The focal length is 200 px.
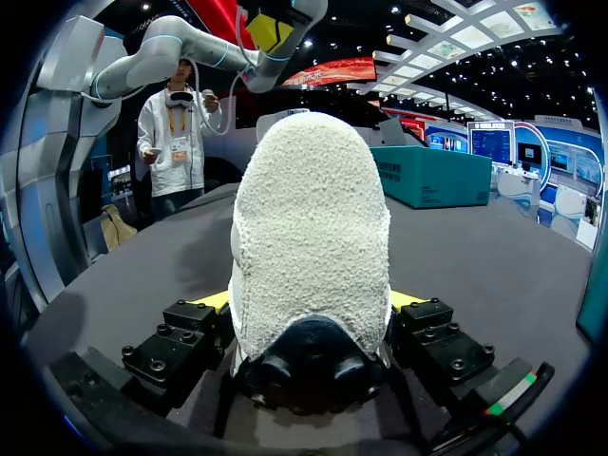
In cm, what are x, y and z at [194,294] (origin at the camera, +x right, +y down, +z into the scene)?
(-11.0, 7.4, 16.2)

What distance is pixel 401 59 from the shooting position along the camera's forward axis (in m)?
4.238

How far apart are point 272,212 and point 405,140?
867 mm

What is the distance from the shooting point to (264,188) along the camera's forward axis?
0.067 m

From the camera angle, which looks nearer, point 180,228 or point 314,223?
point 314,223

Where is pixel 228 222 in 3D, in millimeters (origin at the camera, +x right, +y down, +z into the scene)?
(-154, 8, 367)

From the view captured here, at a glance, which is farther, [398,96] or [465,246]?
[398,96]

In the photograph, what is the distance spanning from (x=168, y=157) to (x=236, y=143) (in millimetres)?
1745

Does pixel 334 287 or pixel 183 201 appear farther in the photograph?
pixel 183 201

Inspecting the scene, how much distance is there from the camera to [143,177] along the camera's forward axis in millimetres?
2193

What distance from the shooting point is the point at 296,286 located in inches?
2.41

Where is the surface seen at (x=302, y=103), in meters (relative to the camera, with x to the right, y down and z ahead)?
(-0.079, -1.535, 2.368)

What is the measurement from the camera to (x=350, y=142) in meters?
0.068

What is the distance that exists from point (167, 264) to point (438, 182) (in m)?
0.533

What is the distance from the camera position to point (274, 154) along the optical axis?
6.7cm

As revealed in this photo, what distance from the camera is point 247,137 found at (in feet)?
7.966

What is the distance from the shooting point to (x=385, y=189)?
0.560m

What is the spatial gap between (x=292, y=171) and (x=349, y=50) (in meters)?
5.855

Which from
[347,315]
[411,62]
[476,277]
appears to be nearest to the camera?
[347,315]

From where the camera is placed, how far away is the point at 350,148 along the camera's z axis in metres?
0.068

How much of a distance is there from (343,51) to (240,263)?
5820 mm

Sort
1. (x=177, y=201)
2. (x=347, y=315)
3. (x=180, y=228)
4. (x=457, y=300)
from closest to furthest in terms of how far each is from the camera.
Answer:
(x=347, y=315), (x=457, y=300), (x=180, y=228), (x=177, y=201)

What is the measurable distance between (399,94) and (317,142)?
746.4cm
